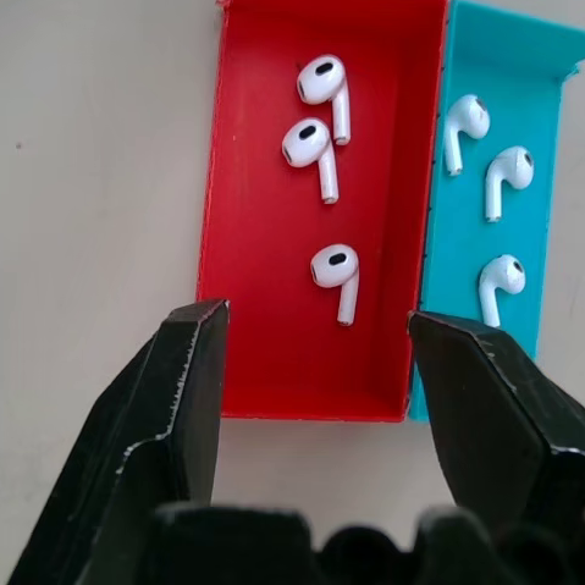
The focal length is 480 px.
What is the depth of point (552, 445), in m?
0.060
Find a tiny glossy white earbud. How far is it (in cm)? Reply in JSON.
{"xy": [502, 274], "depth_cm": 19.7}
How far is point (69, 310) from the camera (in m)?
0.174
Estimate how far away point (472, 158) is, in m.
0.202
